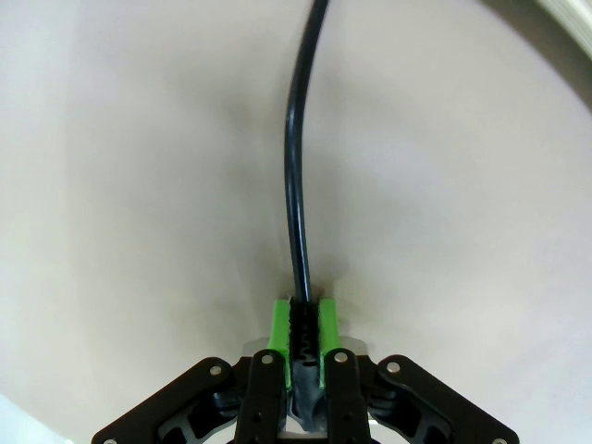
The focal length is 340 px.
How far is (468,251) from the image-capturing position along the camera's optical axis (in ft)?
0.493

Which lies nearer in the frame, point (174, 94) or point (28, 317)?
point (174, 94)

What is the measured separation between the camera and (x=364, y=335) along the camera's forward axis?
162mm

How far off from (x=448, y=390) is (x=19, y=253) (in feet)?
0.708

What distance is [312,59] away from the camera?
0.123 metres

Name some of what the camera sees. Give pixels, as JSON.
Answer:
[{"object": "cable", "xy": [296, 166]}]

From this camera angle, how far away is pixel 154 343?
161 mm

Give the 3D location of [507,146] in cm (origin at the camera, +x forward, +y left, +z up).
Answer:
(13.6, -10.1, 3.9)

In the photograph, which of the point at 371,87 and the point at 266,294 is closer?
the point at 371,87

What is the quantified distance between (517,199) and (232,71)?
0.483ft

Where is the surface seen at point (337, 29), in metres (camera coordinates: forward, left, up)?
(0.122, -0.017, 0.083)

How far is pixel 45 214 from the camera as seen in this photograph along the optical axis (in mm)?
140

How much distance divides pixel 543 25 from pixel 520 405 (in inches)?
9.99

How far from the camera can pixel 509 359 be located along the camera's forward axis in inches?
6.79

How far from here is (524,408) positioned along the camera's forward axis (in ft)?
0.623

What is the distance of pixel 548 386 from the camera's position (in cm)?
18.5

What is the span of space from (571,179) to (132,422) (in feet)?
0.730
